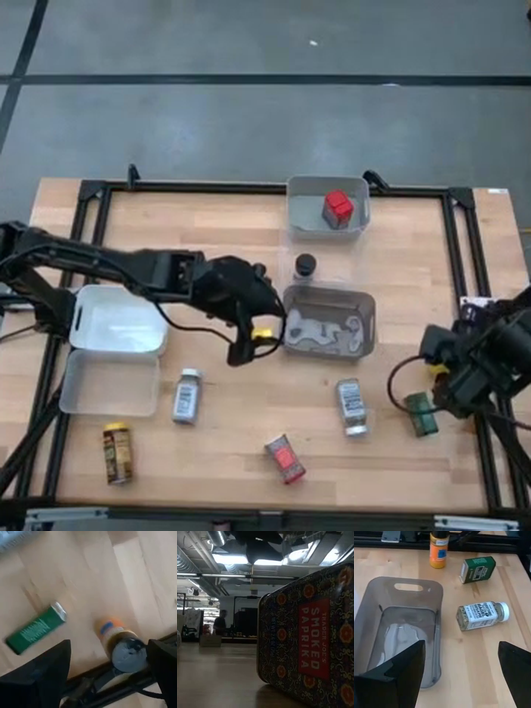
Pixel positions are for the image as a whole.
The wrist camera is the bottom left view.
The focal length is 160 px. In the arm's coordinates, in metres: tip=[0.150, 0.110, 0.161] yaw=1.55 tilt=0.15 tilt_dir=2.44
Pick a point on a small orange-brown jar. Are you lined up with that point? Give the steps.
Small orange-brown jar: pixel (118, 645)
Spot straight below the gripper: (93, 607)
Gap right in the picture: about 0.021 m
Gap up in the picture: about -0.027 m
Picture right, in the arm's axes = (cos(yaw), sin(yaw)) = (cos(1.55), sin(1.55)) = (0.021, 1.000)
Picture up, in the arm's axes = (-sin(yaw), cos(yaw)) = (-1.000, 0.021)
Move = gap right * picture right + gap up * picture up = 0.021 * (0.021, 1.000) + (-0.027) * (-1.000, 0.021) = (0.027, 0.020) m
New position = tip + move = (0.150, 0.110) + (0.027, 0.020) = (0.177, 0.130) m
Length of the move = sqrt(0.027^2 + 0.020^2) = 0.034 m
Lined up (within 0.02 m)? 0.034 >= 0.02, so no
